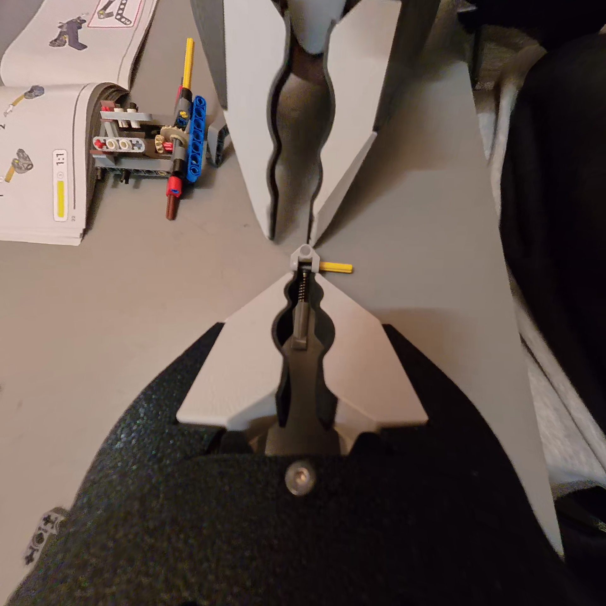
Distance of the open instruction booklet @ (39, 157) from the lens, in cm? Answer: ~16.7 cm
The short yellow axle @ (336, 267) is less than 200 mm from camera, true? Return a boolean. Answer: true
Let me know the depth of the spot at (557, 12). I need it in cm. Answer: ~18.3 cm
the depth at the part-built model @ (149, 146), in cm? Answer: ~17.0 cm
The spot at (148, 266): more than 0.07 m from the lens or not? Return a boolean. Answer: true
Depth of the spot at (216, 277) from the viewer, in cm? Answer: ~15.8 cm
